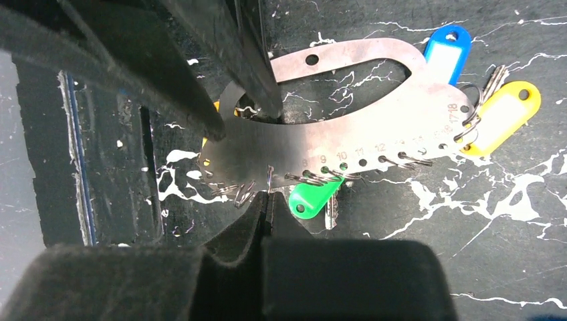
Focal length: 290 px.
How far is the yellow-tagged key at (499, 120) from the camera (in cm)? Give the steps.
Actual size ≈ 2.2 cm
Edges: (485, 104), (512, 134)
Size in the image = √((512 − 485)² + (134 − 104)²) = 40 px
Depth = focal length × actual size ÷ size in the image = 290 × 2.2 ÷ 40 = 15.9 cm
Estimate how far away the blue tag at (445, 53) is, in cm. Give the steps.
Actual size ≈ 2.7 cm
Edges: (437, 73), (458, 26)
Size in the image = √((458 − 437)² + (73 − 26)²) = 51 px
Depth = focal length × actual size ÷ size in the image = 290 × 2.7 ÷ 51 = 15.4 cm
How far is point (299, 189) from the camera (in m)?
0.173
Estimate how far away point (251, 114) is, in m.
0.185
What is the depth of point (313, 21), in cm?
17.9
